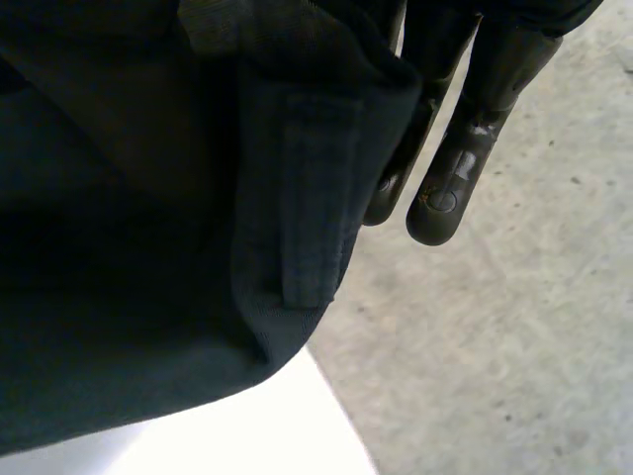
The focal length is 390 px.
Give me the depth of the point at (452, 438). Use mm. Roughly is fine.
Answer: 564
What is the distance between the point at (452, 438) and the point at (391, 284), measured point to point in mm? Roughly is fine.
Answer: 242
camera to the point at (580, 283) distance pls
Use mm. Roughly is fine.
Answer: 515
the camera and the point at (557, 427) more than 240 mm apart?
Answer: Yes
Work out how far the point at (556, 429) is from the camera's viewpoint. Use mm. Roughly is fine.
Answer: 530
